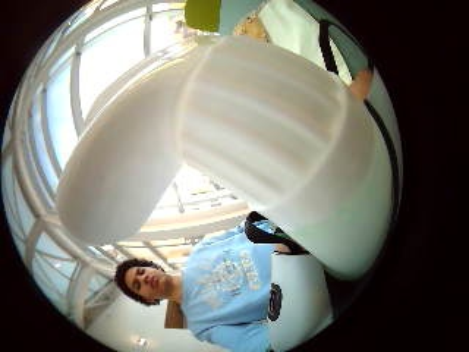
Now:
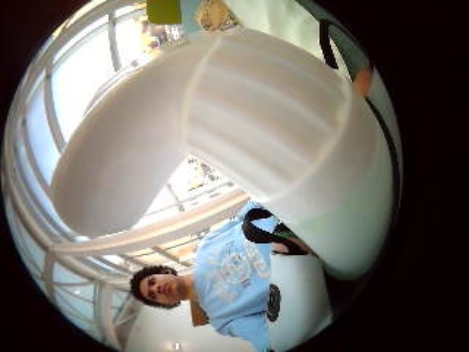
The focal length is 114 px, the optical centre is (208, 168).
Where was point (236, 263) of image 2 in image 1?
[229, 271]
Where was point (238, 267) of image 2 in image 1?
[230, 276]
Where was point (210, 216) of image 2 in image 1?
[209, 223]
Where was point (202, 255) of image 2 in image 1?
[196, 259]
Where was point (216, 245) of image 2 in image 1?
[211, 251]
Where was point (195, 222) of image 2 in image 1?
[194, 226]
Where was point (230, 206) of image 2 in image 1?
[231, 217]
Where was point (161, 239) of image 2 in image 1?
[156, 236]
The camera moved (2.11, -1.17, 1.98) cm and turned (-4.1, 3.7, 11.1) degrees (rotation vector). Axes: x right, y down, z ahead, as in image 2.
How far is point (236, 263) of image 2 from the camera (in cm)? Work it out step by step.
Same point in image 1: (229, 271)
Lens distortion: too large to triangulate
Depth by eye ≈ 32.7 cm
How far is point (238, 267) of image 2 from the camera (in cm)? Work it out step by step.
Same point in image 1: (230, 276)
Lens distortion: too large to triangulate
Depth by eye ≈ 31.2 cm
